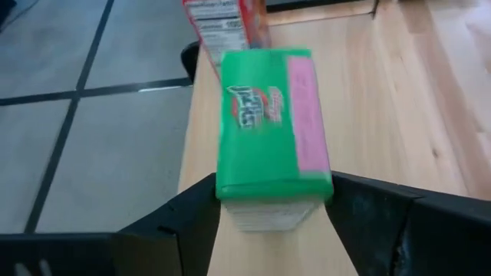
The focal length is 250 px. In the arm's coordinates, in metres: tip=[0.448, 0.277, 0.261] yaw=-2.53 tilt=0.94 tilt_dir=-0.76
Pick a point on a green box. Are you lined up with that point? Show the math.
Green box: pixel (268, 122)
Going straight down, the gripper lands at: (270, 184)
Offset right in the picture: about 0.004 m
Offset up in the picture: about 0.018 m
Picture right, in the arm's axes = (cos(yaw), sin(yaw)) = (cos(-2.53), sin(-2.53)) = (-0.819, -0.574)
Picture up, in the arm's axes = (-sin(yaw), cos(yaw)) = (0.574, -0.819)
Move = offset right * picture right + offset up * picture up = 0.004 * (-0.819, -0.574) + 0.018 * (0.574, -0.819) = (0.007, -0.017) m
New position = tip + move = (0.448, 0.277) + (0.007, -0.017) = (0.455, 0.260) m
Distance to move = sqrt(0.007^2 + (-0.017)^2) = 0.018 m
Lined up (within 0.02 m)? 0.018 < 0.02, so yes
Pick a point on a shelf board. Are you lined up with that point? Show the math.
Shelf board: pixel (368, 91)
Going straight down, the gripper lands at: (270, 184)
Offset right in the picture: about 0.081 m
Offset up in the picture: about 0.123 m
Picture right, in the arm's axes = (cos(yaw), sin(yaw)) = (cos(-2.53), sin(-2.53)) = (-0.819, -0.574)
Picture up, in the arm's axes = (-sin(yaw), cos(yaw)) = (0.574, -0.819)
Move = offset right * picture right + offset up * picture up = 0.081 * (-0.819, -0.574) + 0.123 * (0.574, -0.819) = (0.004, -0.147) m
New position = tip + move = (0.448, 0.277) + (0.004, -0.147) = (0.452, 0.130) m
Distance to move = sqrt(0.004^2 + (-0.147)^2) = 0.147 m
Lined up (within 0.02 m)? 0.147 >= 0.02, so no
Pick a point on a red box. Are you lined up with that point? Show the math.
Red box: pixel (226, 22)
Going straight down, the gripper lands at: (270, 184)
Offset right in the picture: about -0.025 m
Offset up in the picture: about 0.126 m
Picture right, in the arm's axes = (cos(yaw), sin(yaw)) = (cos(-2.53), sin(-2.53)) = (-0.819, -0.574)
Picture up, in the arm's axes = (-sin(yaw), cos(yaw)) = (0.574, -0.819)
Move = offset right * picture right + offset up * picture up = -0.025 * (-0.819, -0.574) + 0.126 * (0.574, -0.819) = (0.093, -0.089) m
New position = tip + move = (0.448, 0.277) + (0.093, -0.089) = (0.541, 0.188) m
Distance to move = sqrt(0.093^2 + (-0.089)^2) = 0.129 m
Lined up (within 0.02 m)? 0.129 >= 0.02, so no
